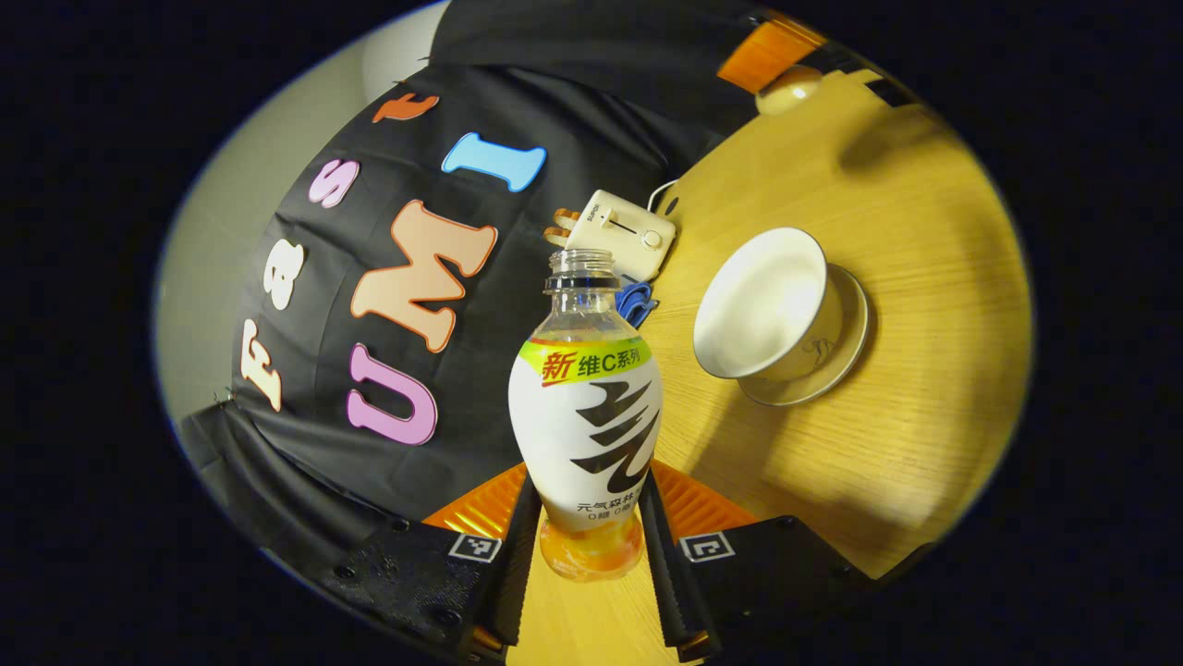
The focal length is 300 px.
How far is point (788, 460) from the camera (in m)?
0.107
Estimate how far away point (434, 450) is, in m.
0.655
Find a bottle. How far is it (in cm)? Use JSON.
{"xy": [585, 380], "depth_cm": 8.1}
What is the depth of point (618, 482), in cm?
8.8
